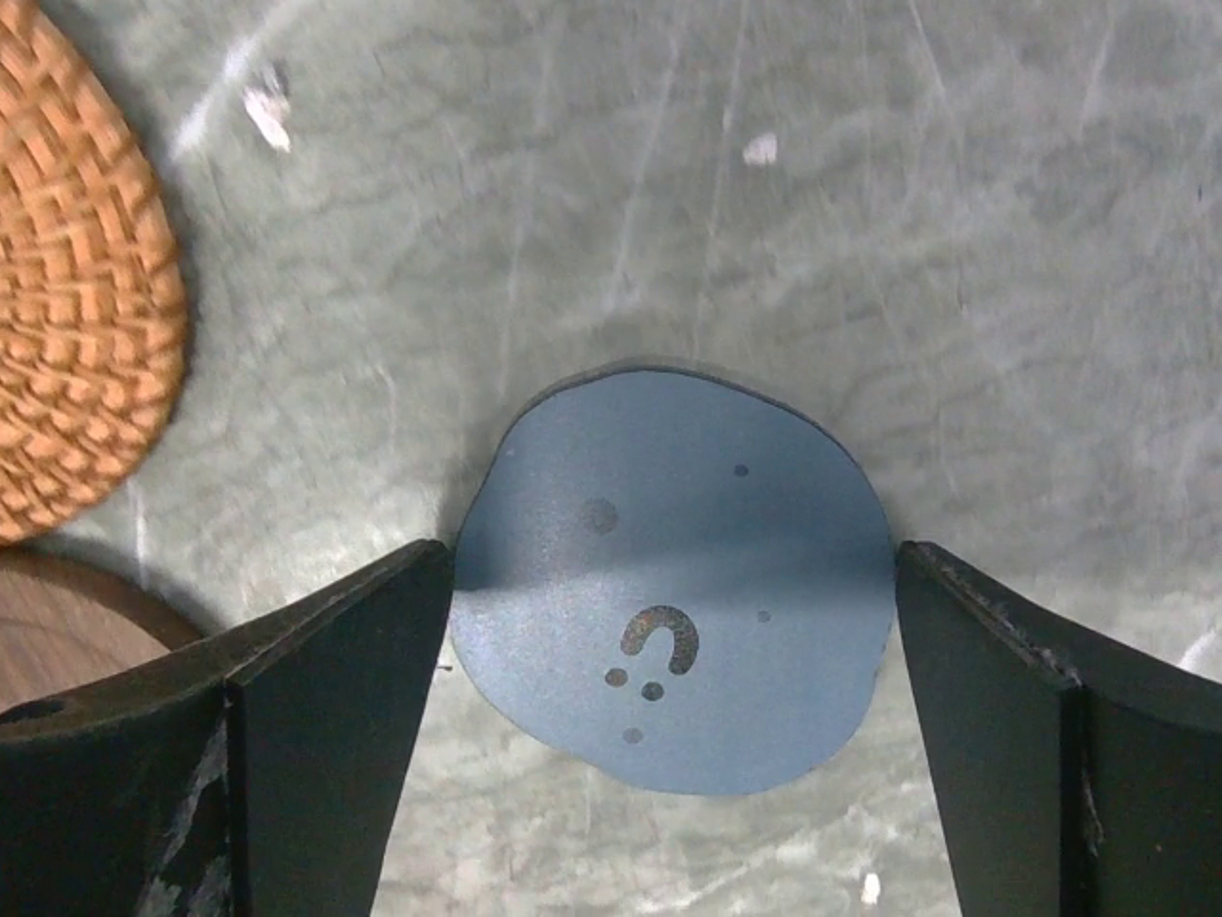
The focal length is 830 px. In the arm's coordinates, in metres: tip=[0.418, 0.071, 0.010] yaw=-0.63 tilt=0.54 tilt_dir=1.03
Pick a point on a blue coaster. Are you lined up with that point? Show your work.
Blue coaster: pixel (674, 606)
Going straight down, the gripper lands at: (672, 557)
Gap right in the image ~ 0.000 m
Gap up in the image ~ -0.010 m
Image right, in the arm's axes = (cos(yaw), sin(yaw)) = (cos(-0.63), sin(-0.63)) = (0.808, -0.589)
Image up, in the arm's axes = (-sin(yaw), cos(yaw)) = (0.589, 0.808)
Move = gap right * image right + gap up * image up = 0.000 * (0.808, -0.589) + (-0.010) * (0.589, 0.808) = (-0.006, -0.008) m
Goal = tip + move = (0.418, 0.071) + (-0.006, -0.008) = (0.412, 0.063) m
Distance to move = sqrt((-0.006)**2 + (-0.008)**2) = 0.010 m
Lined up (within 0.02 m)? 0.010 < 0.02, so yes
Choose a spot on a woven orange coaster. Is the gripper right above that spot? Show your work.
Woven orange coaster: pixel (33, 310)
Going straight down, the gripper lands at: (672, 557)
Gap right in the image ~ -0.103 m
Gap up in the image ~ 0.045 m
Image right, in the arm's axes = (cos(yaw), sin(yaw)) = (cos(-0.63), sin(-0.63)) = (0.808, -0.589)
Image up, in the arm's axes = (-sin(yaw), cos(yaw)) = (0.589, 0.808)
Move = gap right * image right + gap up * image up = -0.103 * (0.808, -0.589) + 0.045 * (0.589, 0.808) = (-0.057, 0.097) m
Goal = tip + move = (0.418, 0.071) + (-0.057, 0.097) = (0.361, 0.168) m
Distance to move = sqrt((-0.057)**2 + 0.097**2) = 0.113 m
Lined up (within 0.02 m)? 0.113 >= 0.02, so no
